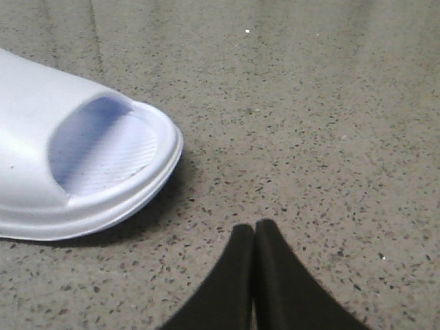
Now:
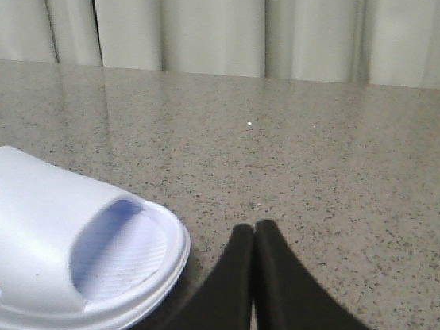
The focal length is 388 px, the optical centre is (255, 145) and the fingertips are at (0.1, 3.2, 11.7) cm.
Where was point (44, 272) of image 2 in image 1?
[20, 164]
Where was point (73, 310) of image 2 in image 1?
[55, 205]
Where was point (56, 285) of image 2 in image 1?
[35, 179]
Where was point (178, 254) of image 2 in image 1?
[169, 150]
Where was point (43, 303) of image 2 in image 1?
[22, 197]
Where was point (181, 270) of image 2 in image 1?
[173, 166]
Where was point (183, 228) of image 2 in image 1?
[175, 127]
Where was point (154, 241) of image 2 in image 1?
[144, 140]
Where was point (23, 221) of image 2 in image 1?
out of view
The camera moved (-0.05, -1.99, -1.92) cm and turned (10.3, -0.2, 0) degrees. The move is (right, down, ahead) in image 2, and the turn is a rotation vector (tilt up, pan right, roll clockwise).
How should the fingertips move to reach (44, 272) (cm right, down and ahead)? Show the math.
In image 1: (20, 164)
Lens distortion: small
Corrected for the turn = (20, 164) rotated by (-10.3, 0.2, 0) degrees = (16, 235)
Parallax in y = 235 - 272 = -37 px
Pixels from centre = 235 - 145 = 90 px
Depth = (focal length * move down - pixels from centre * move ahead) / parallax = (388 * (-1.99) - 90 * (-1.92)) / (-37) = (-772.12 - (-172.8)) / (-37) = -599.32 / (-37) = 16.2 cm
Right of the camera ≈ -8.7 cm
Down from the camera ≈ 5.2 cm
From the fingertips = (right, down, depth) - fingertips = (-8.7, 5.2, 16.2) - (0.1, 3.2, 11.7) = (-8.8, 2.0, 4.5) cm
Is that point where the fingertips would close? no
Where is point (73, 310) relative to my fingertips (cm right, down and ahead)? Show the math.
In image 1: (55, 205)
Lens distortion: small
Corrected for the turn = (55, 205) rotated by (-10.3, 0.2, 0) degrees = (48, 279)
Parallax in y = 279 - 310 = -31 px
Pixels from centre = 279 - 145 = 134 px
Depth = (focal length * move down - pixels from centre * move ahead) / parallax = (388 * (-1.99) - 134 * (-1.92)) / (-31) = (-772.12 - (-257.28)) / (-31) = -514.84 / (-31) = 16.6 cm
Right of the camera = (x - centre x) * depth / focal length = (73 - 255) * 16.6 / 388 = -7.8 cm
Down from the camera = (y - centre y) * depth / focal length = (310 - 145) * 16.6 / 388 = 7.1 cm
From the fingertips = (right, down, depth) - fingertips = (-7.8, 7.1, 16.6) - (0.1, 3.2, 11.7) = (-7.9, 3.9, 4.9) cm
Is that point where the fingertips would close? no
